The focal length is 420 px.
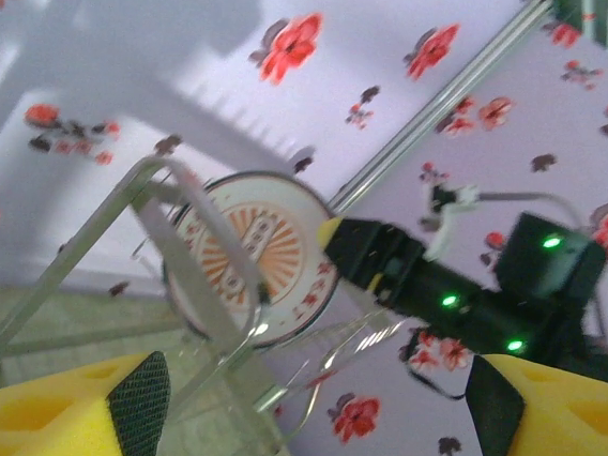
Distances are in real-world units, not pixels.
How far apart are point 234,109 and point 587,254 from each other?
0.49 meters

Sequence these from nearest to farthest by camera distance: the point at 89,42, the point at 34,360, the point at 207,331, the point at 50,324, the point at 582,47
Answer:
the point at 207,331 → the point at 89,42 → the point at 34,360 → the point at 50,324 → the point at 582,47

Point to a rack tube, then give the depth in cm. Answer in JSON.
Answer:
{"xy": [91, 232], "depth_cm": 42.2}

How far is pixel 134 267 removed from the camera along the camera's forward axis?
30.44 inches

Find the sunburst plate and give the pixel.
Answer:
(252, 255)

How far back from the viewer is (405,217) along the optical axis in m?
0.86

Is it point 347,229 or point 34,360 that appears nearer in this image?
point 347,229

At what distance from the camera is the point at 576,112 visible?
0.73 m

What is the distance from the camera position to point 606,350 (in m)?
0.30

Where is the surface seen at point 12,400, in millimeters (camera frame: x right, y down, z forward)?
(-48, 29, 71)

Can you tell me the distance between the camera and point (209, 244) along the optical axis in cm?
43.6

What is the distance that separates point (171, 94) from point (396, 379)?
0.64 meters

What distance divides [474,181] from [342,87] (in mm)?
320

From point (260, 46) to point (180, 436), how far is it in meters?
0.61

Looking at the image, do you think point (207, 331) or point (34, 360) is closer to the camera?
point (207, 331)

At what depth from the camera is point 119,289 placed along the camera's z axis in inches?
31.27

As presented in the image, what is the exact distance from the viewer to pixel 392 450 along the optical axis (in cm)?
78.3

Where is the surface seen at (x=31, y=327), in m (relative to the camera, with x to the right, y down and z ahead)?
(-0.404, 0.147, 0.632)

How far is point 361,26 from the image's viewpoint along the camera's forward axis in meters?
0.64
